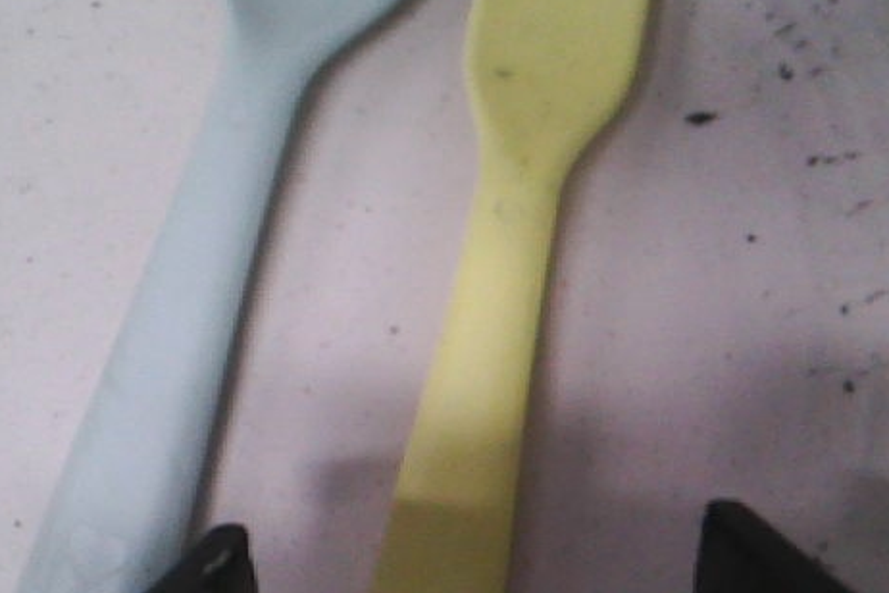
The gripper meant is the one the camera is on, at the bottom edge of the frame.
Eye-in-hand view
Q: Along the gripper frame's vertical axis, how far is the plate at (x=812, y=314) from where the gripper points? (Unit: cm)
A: up 2.3 cm
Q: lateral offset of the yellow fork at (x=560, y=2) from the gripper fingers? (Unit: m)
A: right 0.010 m
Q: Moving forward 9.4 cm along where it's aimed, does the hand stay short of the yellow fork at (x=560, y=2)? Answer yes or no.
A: no
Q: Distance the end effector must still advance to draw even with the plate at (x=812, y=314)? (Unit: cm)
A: 3.6 cm
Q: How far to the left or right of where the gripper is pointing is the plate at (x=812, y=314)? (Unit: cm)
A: right 4.8 cm
